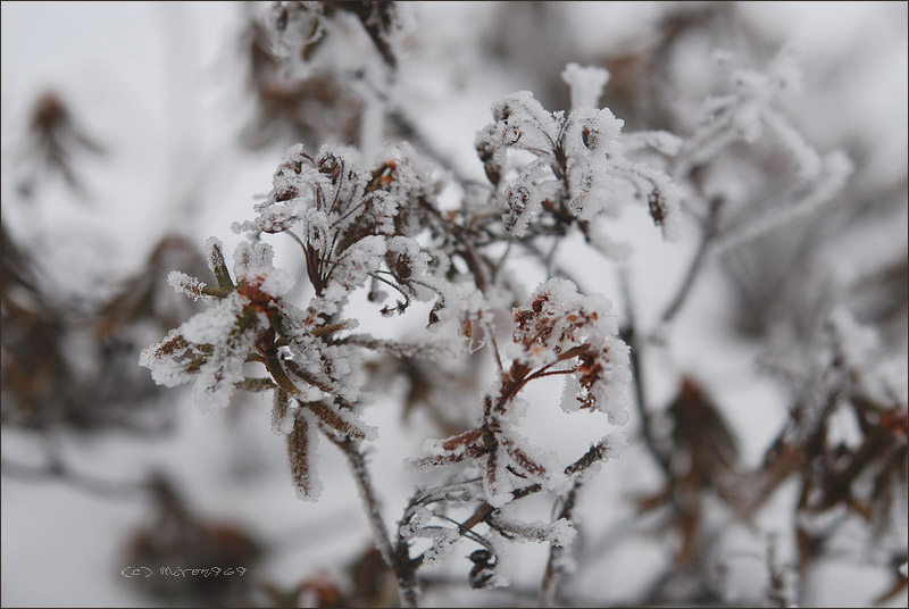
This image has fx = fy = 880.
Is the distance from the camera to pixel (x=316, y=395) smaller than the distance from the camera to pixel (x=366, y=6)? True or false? True
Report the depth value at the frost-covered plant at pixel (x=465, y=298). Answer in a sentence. The distance from the camera to the frost-covered plant at pixel (x=465, y=298) is 19 cm.
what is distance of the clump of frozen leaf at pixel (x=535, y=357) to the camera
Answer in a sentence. The range from the camera to the clump of frozen leaf at pixel (x=535, y=357) is 19 cm.
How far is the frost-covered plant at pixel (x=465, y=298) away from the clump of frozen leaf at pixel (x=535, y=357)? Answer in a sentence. The Euclidean distance from the frost-covered plant at pixel (x=465, y=298) to the clump of frozen leaf at pixel (x=535, y=357) measures 2 cm.
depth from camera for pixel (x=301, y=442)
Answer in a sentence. Relative to the camera, pixel (x=301, y=442) sits at a depth of 20 cm.
